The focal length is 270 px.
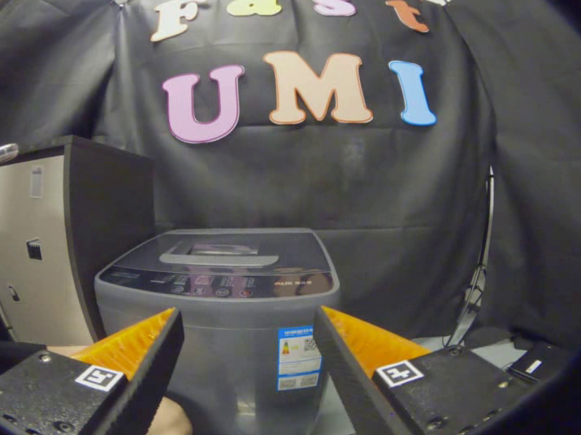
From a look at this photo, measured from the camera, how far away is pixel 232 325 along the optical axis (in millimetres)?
306

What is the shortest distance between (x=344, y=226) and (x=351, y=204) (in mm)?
81

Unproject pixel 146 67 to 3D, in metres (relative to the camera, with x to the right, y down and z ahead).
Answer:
(-0.535, -0.666, 0.760)

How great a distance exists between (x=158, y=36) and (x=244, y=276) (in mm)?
1093

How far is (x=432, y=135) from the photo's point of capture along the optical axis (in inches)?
31.80

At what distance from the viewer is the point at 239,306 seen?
1.014 ft

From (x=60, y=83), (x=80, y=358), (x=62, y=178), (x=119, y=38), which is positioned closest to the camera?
(x=80, y=358)

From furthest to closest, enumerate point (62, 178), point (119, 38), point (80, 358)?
1. point (119, 38)
2. point (62, 178)
3. point (80, 358)

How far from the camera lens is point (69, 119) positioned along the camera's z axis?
2.009 ft

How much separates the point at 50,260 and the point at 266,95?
0.793 meters

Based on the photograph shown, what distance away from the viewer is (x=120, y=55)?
0.729 m

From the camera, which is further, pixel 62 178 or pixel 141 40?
pixel 141 40

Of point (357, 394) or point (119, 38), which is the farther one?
point (119, 38)

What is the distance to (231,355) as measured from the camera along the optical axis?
0.309m

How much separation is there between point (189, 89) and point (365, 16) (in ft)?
2.607

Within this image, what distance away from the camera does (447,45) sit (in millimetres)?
758

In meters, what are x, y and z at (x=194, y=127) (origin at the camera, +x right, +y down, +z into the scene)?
(-0.313, -0.346, 0.797)

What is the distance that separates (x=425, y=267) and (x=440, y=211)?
0.235m

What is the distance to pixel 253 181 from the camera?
82.5cm

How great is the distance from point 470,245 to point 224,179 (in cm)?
97.0

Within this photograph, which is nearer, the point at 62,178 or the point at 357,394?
the point at 357,394

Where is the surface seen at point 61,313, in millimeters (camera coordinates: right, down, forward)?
(-393, 208, 310)

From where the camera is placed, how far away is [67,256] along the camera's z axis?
0.986 feet
